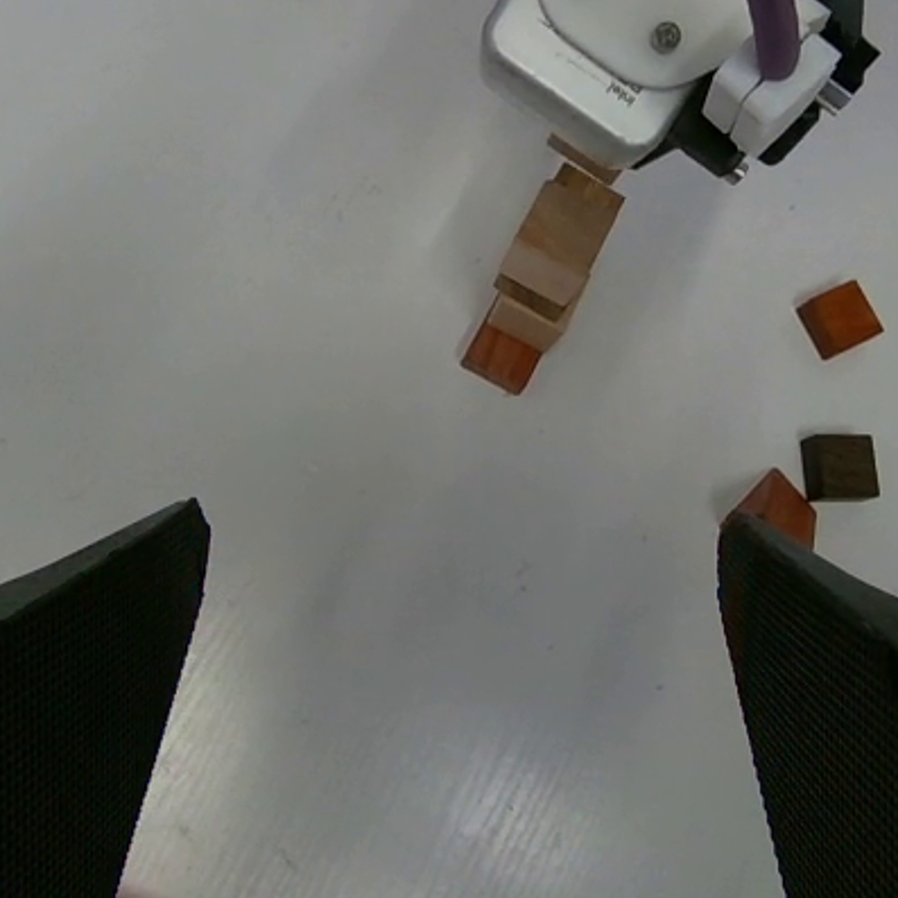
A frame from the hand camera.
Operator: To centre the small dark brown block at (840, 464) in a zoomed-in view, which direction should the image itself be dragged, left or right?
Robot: left
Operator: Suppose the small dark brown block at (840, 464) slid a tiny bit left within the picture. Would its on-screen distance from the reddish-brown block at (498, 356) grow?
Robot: no
